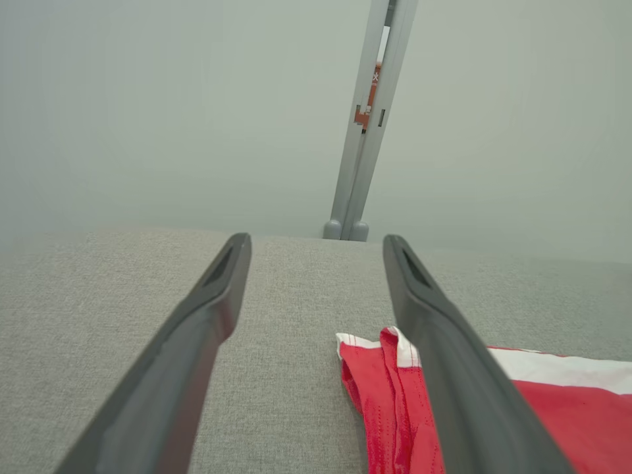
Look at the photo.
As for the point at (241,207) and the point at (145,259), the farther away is the point at (241,207).
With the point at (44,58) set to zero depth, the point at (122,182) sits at 13.4 cm.
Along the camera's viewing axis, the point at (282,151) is 65.0 cm out.
